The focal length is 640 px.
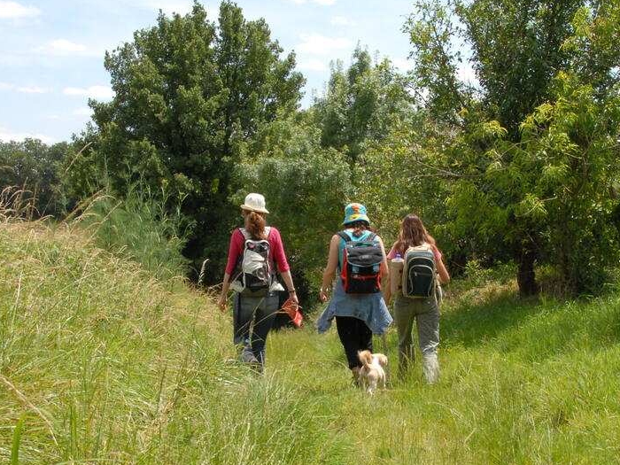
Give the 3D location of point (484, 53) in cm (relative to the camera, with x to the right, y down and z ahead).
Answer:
(273, -281, 1004)

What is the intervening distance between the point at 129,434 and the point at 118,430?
0.06 meters

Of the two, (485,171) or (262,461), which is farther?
(485,171)

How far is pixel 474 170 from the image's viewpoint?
9327mm

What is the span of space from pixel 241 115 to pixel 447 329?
2397 cm

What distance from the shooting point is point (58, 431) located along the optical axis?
2584mm

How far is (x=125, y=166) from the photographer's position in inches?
1135

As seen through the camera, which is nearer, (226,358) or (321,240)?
(226,358)

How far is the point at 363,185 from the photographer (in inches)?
513

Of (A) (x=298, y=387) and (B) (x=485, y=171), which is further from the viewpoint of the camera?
(B) (x=485, y=171)

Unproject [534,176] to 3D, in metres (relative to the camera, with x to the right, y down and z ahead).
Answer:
(2.92, -0.73, 8.25)

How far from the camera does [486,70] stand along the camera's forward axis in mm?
10036

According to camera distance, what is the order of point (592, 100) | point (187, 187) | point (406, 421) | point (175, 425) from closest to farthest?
point (175, 425) → point (406, 421) → point (592, 100) → point (187, 187)

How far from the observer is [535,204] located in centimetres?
766

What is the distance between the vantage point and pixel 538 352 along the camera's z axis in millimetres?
6489

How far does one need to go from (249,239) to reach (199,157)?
24.7 metres

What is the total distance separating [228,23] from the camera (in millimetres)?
32239

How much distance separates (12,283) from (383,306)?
3.48m

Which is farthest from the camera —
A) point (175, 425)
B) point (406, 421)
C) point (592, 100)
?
point (592, 100)

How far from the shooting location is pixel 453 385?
5.64 meters

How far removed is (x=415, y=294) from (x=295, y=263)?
19.0 meters

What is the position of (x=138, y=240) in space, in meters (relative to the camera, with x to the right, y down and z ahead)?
(-3.59, 0.17, 13.76)

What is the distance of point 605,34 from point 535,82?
2.24 m
